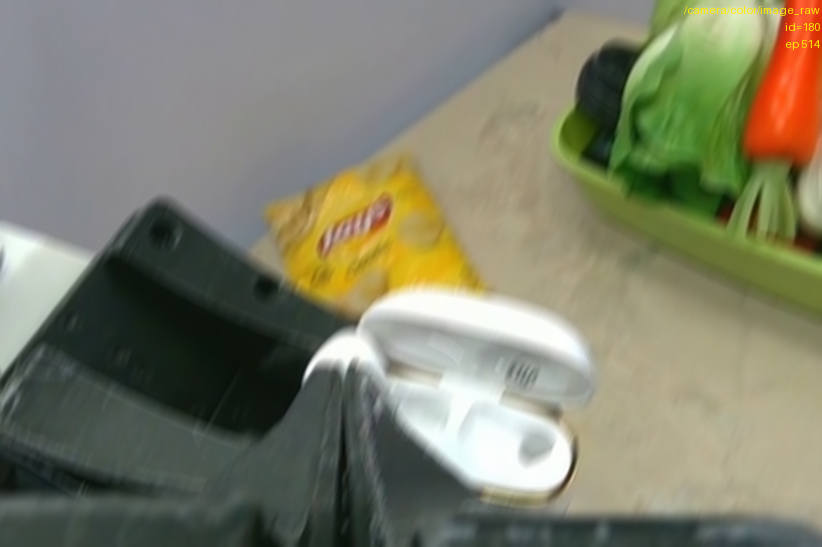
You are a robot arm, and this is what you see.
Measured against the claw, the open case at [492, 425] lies right.
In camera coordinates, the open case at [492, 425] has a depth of 154 millimetres.
